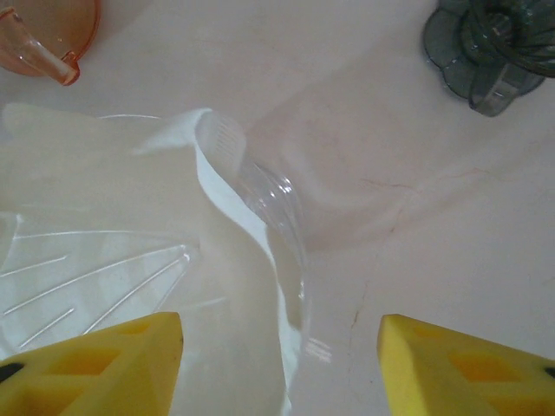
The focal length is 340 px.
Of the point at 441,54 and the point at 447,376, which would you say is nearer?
the point at 447,376

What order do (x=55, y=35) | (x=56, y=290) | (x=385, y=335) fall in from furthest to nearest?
(x=56, y=290) > (x=55, y=35) > (x=385, y=335)

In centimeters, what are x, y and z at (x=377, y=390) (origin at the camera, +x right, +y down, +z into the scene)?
(8.3, 14.9, 27.5)

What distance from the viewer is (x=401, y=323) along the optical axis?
3.24 inches

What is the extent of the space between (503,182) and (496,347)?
9.00 inches

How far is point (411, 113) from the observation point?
0.256 meters

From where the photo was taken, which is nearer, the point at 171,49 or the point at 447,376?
the point at 447,376

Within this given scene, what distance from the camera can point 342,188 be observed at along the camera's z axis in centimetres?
26.4

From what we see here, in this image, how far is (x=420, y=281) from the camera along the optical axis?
266mm

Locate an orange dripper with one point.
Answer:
(39,31)

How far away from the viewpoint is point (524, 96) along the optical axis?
0.249 metres

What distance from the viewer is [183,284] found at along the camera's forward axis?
0.914 ft

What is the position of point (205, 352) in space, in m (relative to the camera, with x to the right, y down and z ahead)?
(-0.059, 0.122, 0.286)

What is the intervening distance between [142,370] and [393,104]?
0.247 metres

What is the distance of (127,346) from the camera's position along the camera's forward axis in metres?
0.071

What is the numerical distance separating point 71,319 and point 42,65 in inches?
7.82

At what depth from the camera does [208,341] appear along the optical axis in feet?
0.933

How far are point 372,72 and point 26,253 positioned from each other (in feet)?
1.026
